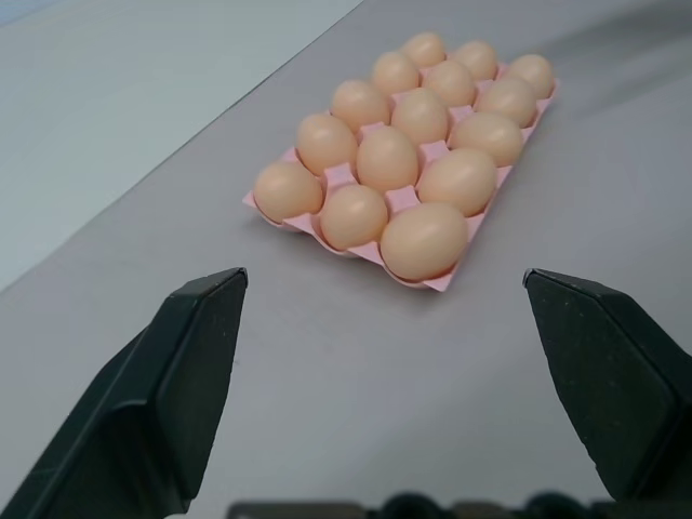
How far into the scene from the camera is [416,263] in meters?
0.222

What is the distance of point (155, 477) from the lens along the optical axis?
0.064 m

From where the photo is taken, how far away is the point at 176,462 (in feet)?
0.214

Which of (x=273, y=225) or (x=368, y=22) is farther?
(x=368, y=22)

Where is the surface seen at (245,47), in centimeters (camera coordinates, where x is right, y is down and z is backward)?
(-10.7, -23.0, -44.9)

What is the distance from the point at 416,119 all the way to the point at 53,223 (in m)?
0.266

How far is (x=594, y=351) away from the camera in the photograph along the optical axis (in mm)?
77

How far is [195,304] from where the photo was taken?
0.245 feet

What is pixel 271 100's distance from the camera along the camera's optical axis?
0.381 meters

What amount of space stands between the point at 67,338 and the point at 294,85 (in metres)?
0.282

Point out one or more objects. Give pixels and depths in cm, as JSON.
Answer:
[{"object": "carton", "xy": [431, 283], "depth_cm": 22.3}]

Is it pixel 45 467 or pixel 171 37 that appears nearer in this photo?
pixel 45 467

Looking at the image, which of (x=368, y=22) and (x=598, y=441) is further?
(x=368, y=22)

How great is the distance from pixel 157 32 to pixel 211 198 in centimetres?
31.6

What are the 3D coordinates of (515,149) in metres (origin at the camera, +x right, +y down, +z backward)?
(0.104, -0.070, -0.261)

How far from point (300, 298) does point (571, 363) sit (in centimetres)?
17.5

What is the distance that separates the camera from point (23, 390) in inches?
8.78

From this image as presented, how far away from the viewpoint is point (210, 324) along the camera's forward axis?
0.077m
